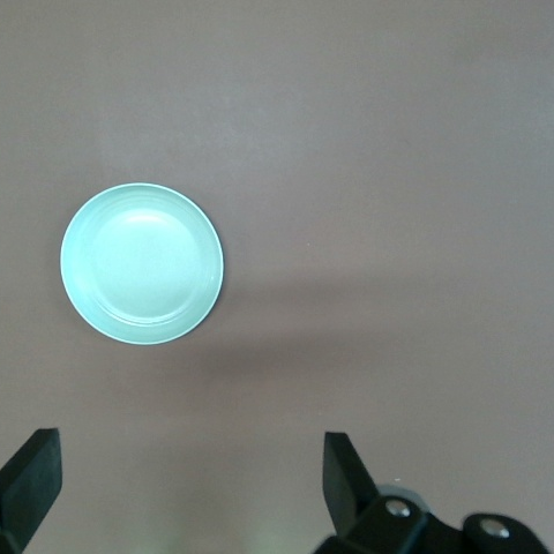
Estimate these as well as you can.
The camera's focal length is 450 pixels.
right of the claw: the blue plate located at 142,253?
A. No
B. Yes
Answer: A
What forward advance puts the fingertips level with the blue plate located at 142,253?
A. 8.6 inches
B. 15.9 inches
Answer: B
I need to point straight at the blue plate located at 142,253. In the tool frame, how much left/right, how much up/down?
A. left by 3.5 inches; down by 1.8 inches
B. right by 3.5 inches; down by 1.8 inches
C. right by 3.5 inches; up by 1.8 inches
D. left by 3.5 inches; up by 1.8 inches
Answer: D
